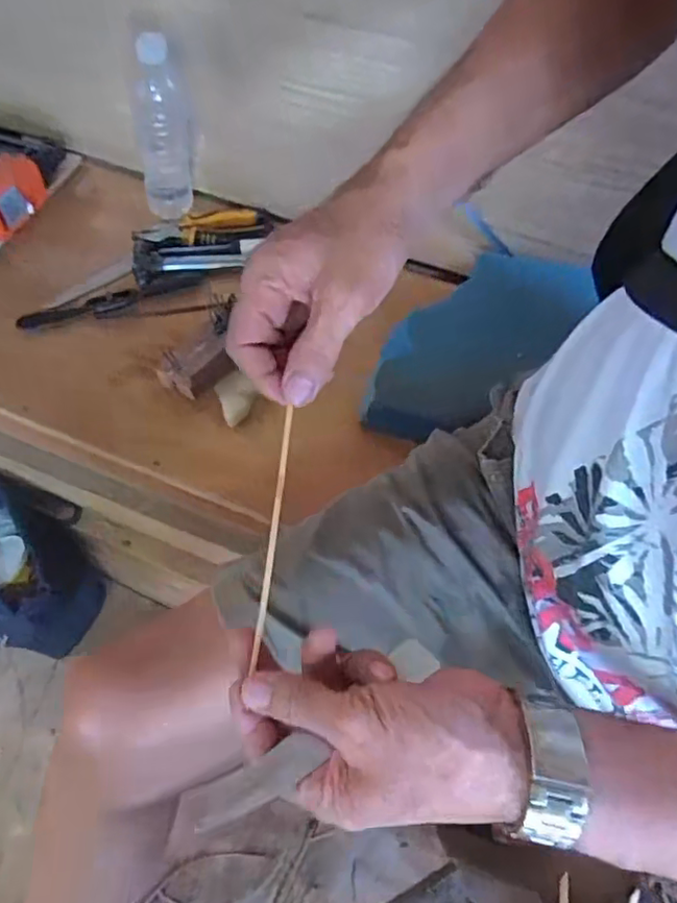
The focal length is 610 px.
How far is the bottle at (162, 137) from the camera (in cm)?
65.1
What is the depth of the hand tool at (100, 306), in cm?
66.5
